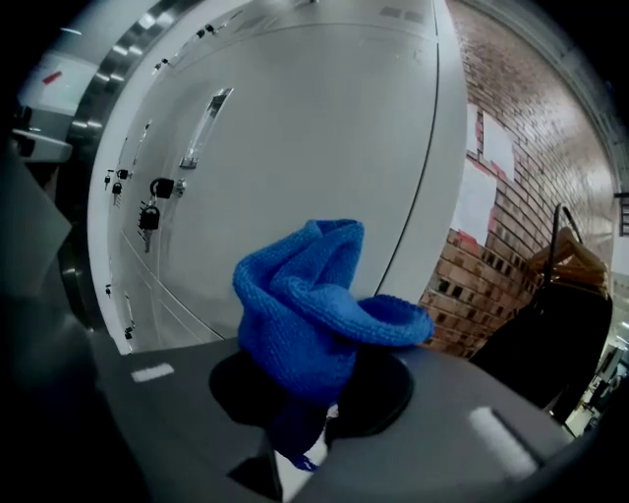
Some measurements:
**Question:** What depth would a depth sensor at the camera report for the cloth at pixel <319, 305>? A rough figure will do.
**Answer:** 0.06 metres

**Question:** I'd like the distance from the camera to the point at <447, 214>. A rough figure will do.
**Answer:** 0.08 metres

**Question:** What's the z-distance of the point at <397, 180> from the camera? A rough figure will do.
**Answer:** 0.09 metres

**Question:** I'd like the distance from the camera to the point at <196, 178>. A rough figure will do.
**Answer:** 0.12 metres

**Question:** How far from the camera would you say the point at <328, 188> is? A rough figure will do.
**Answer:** 0.10 metres

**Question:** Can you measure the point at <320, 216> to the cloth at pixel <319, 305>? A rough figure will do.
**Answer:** 0.06 metres

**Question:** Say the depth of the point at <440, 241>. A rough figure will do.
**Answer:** 0.08 metres

